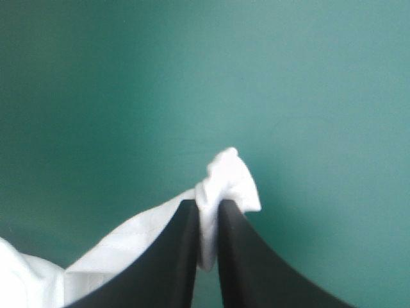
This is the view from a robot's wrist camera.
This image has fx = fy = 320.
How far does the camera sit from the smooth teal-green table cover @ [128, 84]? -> I'd say 21.4 cm.
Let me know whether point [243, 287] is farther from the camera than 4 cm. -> Yes
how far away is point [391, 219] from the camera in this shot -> Its depth is about 17.9 cm.
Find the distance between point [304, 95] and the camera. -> Its depth is about 19.5 cm.
